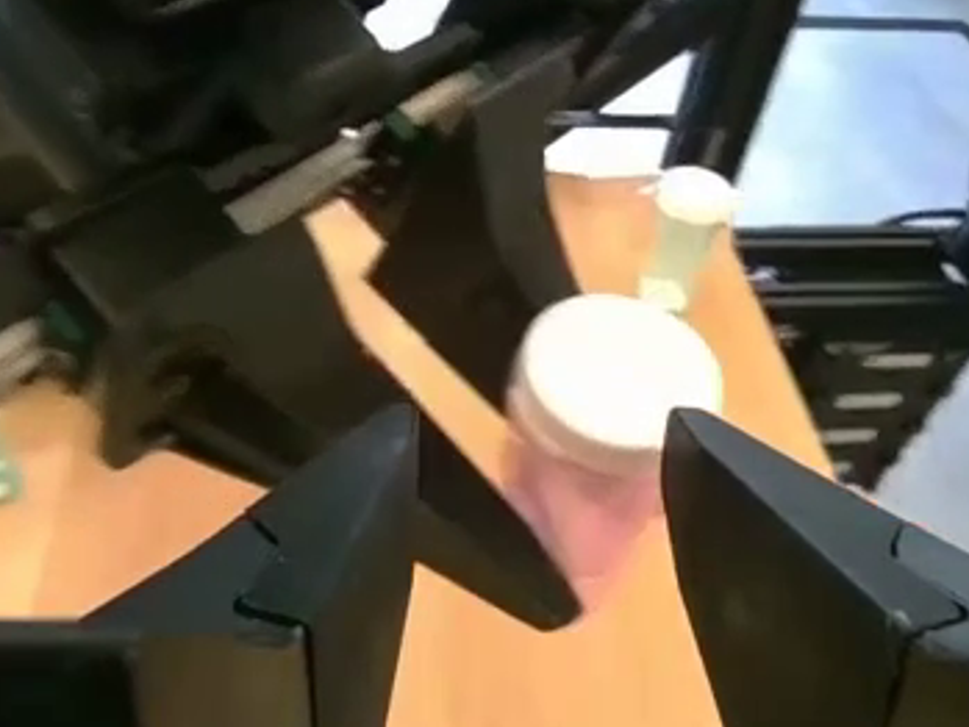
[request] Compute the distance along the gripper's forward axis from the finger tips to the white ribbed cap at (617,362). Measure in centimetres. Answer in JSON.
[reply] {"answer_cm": 1.6}
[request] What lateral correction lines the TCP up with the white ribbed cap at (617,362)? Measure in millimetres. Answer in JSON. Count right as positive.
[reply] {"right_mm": 11}
